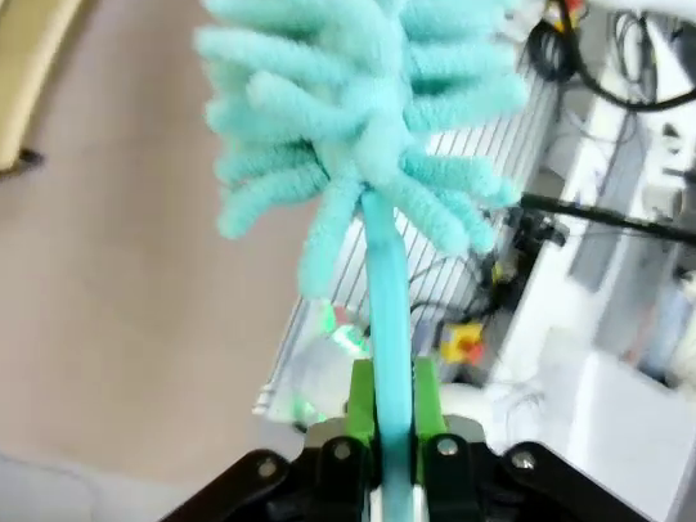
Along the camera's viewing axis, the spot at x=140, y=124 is 495 millimetres out.
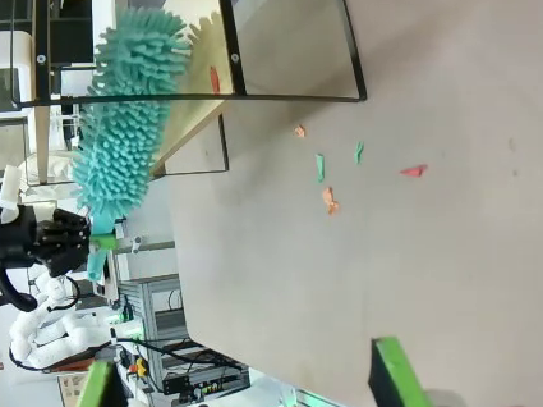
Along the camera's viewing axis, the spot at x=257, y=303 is 785 millimetres out.
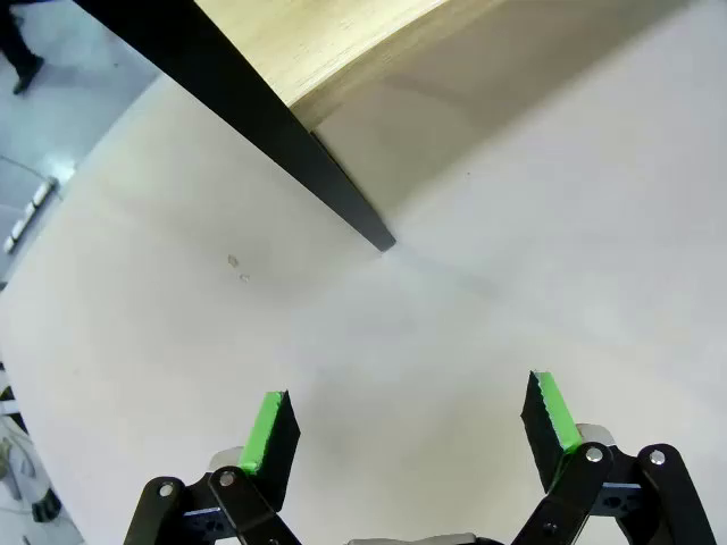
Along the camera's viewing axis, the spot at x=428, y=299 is 235 millimetres out.
